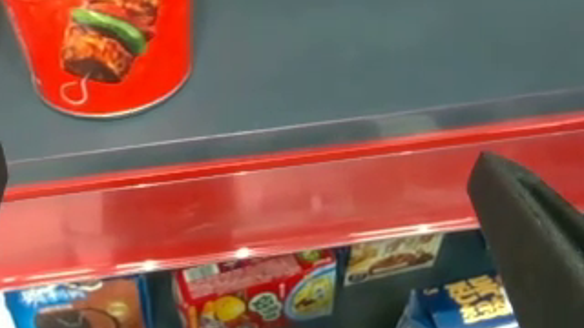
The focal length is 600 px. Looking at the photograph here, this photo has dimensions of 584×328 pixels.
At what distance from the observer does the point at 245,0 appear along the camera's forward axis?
0.269 m

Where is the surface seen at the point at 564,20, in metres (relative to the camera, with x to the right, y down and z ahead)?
(0.110, -0.058, 0.270)

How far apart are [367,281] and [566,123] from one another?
407 millimetres

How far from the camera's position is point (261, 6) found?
267 millimetres

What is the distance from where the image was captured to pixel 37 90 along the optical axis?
21.6 cm

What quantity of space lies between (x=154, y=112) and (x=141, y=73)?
1.6 cm

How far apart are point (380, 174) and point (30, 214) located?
0.125 meters

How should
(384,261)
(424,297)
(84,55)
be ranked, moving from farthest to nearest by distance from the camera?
(384,261) > (424,297) > (84,55)

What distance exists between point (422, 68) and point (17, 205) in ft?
0.524

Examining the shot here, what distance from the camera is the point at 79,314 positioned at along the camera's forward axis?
0.515m

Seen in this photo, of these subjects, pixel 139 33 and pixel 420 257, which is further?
pixel 420 257

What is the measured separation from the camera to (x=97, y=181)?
0.649 ft

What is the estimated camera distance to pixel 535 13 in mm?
273

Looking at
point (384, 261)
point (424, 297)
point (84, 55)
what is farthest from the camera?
point (384, 261)

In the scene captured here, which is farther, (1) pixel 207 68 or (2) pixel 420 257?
(2) pixel 420 257

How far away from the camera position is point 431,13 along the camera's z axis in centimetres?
26.9

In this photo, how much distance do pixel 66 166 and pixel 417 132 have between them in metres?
0.125

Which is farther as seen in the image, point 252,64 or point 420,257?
point 420,257

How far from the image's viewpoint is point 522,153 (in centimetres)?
23.3

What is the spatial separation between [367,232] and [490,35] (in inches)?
3.84

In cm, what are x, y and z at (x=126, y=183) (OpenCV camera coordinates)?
(-5.7, 0.6, 19.9)

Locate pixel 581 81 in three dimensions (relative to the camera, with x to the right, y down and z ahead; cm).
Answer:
(10.4, -3.0, 24.0)

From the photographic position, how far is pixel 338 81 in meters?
0.233
